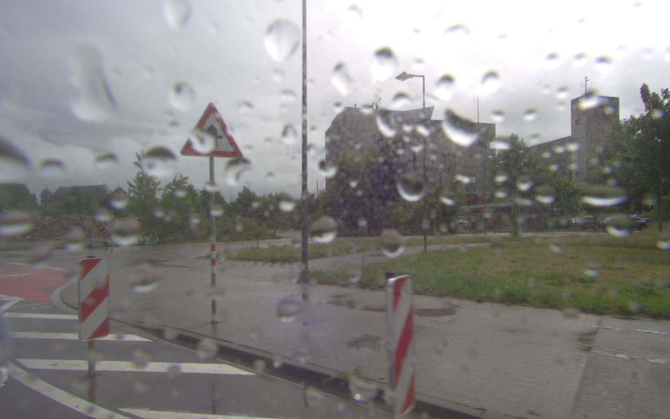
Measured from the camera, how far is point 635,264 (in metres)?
11.3

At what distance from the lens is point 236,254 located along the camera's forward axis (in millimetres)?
16774

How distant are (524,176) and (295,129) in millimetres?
25096

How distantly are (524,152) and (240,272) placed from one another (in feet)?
78.2

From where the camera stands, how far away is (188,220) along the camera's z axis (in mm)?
30244

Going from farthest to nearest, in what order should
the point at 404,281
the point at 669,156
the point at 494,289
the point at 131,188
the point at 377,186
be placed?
the point at 131,188, the point at 377,186, the point at 669,156, the point at 404,281, the point at 494,289

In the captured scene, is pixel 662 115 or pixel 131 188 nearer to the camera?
pixel 662 115

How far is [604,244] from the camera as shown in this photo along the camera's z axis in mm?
17931

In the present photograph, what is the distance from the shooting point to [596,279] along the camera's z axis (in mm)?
8464

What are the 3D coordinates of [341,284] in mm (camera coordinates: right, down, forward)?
(147, 1530, 8278)

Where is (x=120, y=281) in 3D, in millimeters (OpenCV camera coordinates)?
(-2263, 736, 4253)

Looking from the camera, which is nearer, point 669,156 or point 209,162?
point 209,162

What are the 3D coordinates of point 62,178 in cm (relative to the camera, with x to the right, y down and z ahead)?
(-258, -27, 384)

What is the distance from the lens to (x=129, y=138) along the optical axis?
16.8 feet

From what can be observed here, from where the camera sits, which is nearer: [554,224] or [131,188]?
[131,188]

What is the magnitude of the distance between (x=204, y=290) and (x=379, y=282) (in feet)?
11.8

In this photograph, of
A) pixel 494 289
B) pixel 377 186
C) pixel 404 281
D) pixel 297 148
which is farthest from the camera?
pixel 377 186

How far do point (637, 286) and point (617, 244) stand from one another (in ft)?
40.1

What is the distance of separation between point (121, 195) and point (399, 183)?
19.1 m

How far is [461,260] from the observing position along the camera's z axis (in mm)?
13109

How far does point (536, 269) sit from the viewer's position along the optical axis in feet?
33.8

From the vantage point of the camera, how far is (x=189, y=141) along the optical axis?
5.38 m

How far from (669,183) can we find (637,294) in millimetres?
13313
